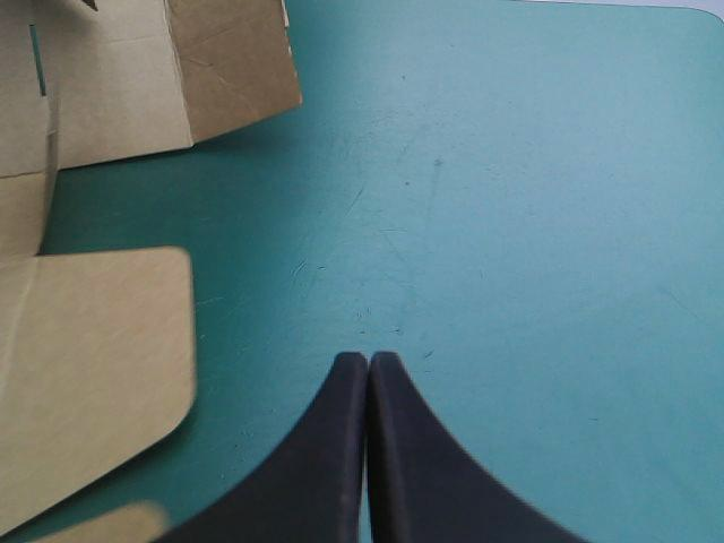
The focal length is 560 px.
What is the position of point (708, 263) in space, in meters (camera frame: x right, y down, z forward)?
(0.225, 0.011, 0.364)

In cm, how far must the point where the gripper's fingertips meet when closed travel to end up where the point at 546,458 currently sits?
18.4

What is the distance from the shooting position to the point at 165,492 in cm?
25.7

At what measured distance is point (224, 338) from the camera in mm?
319

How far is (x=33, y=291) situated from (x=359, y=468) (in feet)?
1.069

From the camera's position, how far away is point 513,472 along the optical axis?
0.264m

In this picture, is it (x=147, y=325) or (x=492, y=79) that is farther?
(x=492, y=79)

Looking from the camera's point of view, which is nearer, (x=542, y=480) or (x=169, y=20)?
(x=542, y=480)

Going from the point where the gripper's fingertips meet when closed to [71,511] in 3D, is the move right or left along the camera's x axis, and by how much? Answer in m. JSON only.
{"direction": "left", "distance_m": 0.129}

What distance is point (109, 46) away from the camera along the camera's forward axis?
17.02 inches

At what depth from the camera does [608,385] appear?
298 mm

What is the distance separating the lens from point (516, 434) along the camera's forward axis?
27.7 centimetres

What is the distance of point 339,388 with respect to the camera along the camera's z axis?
100mm

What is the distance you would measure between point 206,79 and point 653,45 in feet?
1.524

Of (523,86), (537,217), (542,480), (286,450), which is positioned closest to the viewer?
(286,450)

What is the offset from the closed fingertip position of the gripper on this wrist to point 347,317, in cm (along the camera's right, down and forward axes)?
(-0.9, 1.1, 20.8)

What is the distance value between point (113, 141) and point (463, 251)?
27.9cm

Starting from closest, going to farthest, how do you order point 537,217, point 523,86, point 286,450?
point 286,450
point 537,217
point 523,86

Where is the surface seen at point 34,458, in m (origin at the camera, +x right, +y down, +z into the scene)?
(-0.153, 0.100, 0.265)

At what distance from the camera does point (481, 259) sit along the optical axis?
1.197 feet

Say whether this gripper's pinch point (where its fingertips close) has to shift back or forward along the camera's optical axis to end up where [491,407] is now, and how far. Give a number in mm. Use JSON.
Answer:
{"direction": "forward", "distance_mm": 165}

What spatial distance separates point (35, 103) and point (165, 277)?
191mm

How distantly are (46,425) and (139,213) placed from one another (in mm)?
163

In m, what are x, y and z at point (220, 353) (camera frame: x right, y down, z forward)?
(-0.078, 0.060, 0.311)

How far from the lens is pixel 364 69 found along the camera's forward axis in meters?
0.555

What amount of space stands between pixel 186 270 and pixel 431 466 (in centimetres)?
30.2
